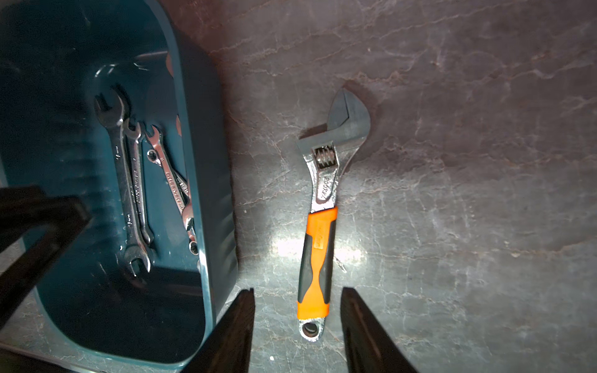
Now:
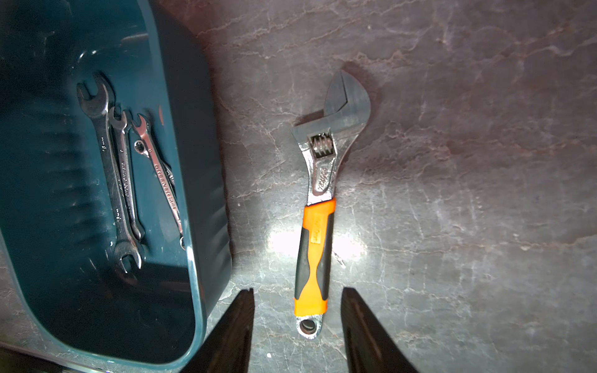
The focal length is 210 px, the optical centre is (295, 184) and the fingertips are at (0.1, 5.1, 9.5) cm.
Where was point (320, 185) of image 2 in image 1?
[322, 194]
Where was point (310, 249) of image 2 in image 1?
[313, 254]
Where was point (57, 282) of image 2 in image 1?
[69, 285]
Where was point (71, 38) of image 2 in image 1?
[90, 55]
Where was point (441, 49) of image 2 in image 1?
[435, 71]
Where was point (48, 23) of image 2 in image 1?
[70, 40]
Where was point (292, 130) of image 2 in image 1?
[297, 142]
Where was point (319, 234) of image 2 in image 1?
[322, 240]
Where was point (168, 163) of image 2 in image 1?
[178, 172]
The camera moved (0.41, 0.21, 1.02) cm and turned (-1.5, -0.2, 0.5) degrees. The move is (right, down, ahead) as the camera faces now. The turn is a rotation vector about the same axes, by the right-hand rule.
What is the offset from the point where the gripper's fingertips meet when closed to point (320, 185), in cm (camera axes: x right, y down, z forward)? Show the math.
In image 1: (322, 194)
Lens distortion: small
Without the rotation = (322, 194) rotated by (1.5, 0.2, -0.5) degrees = (323, 188)
Disparity in x = 323 - 320 = 3 px, too small to triangulate
Estimated depth: about 15.7 cm
Right of the camera = (x - centre x) * depth / focal length = (320 - 295) * 15.7 / 210 = 1.9 cm
Down from the camera = (y - centre y) * depth / focal length = (185 - 184) * 15.7 / 210 = 0.1 cm
Offset = (right, down, depth) - fingertips = (1.9, 0.1, 15.7) - (0.1, 5.1, 9.5) = (1.8, -5.0, 6.2) cm
Would the fingertips close on that exact spot? no
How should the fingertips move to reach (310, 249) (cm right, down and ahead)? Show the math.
In image 1: (313, 254)
Lens distortion: small
Without the rotation = (313, 254) rotated by (1.5, 0.2, -0.5) degrees = (314, 248)
Disparity in x = 314 - 310 = 4 px, too small to triangulate
Estimated depth: about 16.4 cm
Right of the camera: about 1.2 cm
Down from the camera: about 4.8 cm
Offset = (right, down, depth) - fingertips = (1.2, 4.8, 16.4) - (0.1, 5.1, 9.5) = (1.1, -0.3, 6.9) cm
Would the fingertips close on that exact spot? no
